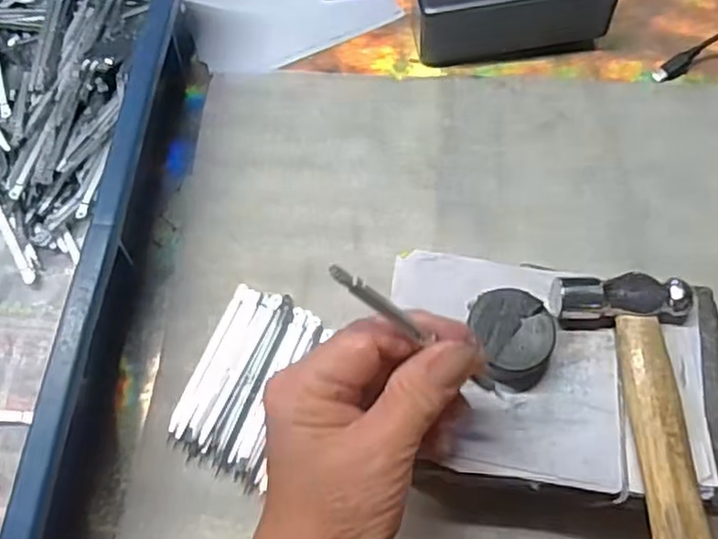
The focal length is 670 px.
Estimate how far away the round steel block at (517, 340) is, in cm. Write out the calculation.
Opposite edges: (514, 288), (514, 392)
Physical size: about 4.7 cm
Size in pixels = 392 - 288 = 104 px
Distance from the camera = focal length * physical size / size in pixels = 670 * 4.7 / 104 = 30.3 cm
